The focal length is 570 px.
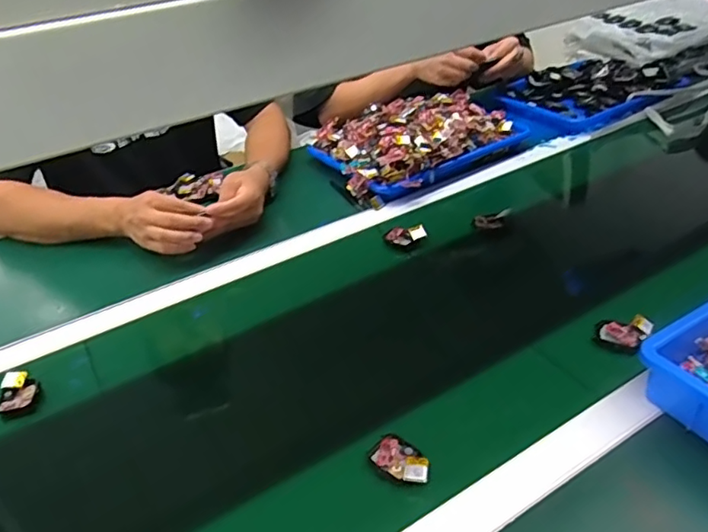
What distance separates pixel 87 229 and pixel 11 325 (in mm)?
161

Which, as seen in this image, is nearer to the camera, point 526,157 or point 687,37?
point 526,157

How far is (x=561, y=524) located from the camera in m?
0.438

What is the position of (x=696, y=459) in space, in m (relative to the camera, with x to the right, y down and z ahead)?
(0.291, 0.164, 0.485)

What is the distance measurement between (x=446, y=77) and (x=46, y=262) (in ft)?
2.488

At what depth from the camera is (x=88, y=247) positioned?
0.838m

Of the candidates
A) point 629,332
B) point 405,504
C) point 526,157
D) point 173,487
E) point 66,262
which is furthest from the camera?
point 173,487

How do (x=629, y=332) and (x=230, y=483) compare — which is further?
(x=230, y=483)

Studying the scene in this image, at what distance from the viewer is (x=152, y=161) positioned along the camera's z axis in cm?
104.0

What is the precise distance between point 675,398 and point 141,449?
984 mm

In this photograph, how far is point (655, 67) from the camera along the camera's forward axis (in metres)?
1.137

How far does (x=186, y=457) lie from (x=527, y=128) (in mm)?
924

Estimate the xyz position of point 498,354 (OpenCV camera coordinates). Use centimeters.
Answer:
(34.1, 21.0, 135.0)

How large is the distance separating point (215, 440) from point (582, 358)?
84.8 cm

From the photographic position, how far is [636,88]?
1.080 meters

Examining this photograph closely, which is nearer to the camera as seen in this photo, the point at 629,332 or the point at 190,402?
the point at 629,332

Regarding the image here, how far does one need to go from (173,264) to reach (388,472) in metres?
0.450

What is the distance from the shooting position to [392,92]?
1137 millimetres

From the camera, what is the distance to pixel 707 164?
5.914 ft

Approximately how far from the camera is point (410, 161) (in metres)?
0.873

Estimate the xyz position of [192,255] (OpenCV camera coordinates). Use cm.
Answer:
(-22.5, -1.4, 79.8)

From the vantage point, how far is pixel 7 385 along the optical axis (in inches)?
23.66

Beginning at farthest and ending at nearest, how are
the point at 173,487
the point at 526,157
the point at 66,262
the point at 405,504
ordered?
the point at 173,487
the point at 526,157
the point at 66,262
the point at 405,504
